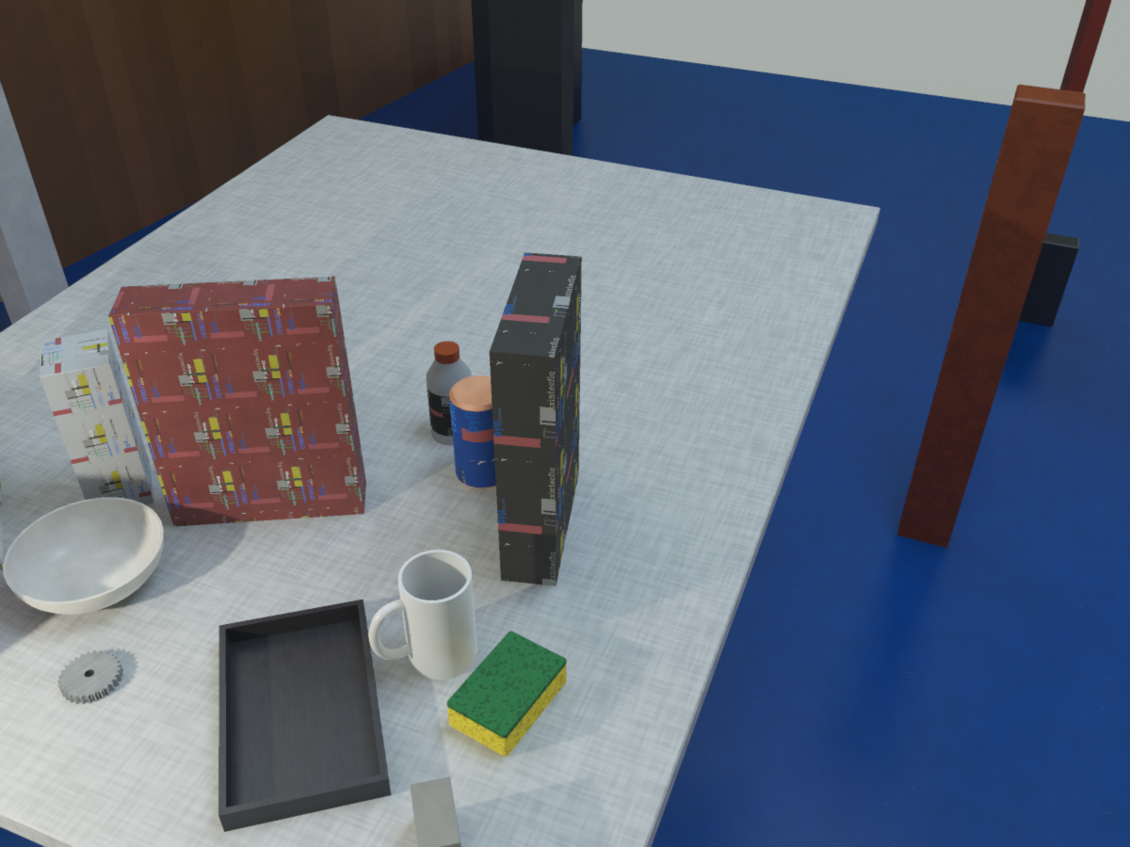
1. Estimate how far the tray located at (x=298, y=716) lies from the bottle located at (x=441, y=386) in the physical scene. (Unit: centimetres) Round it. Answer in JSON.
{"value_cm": 43}
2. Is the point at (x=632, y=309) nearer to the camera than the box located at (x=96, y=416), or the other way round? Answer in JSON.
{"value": "box located at (x=96, y=416)"}
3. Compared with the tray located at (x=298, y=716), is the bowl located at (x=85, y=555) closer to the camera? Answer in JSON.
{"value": false}
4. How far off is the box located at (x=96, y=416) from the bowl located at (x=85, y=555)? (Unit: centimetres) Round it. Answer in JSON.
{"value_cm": 15}
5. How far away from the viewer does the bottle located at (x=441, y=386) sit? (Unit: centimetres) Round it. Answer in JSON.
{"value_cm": 125}
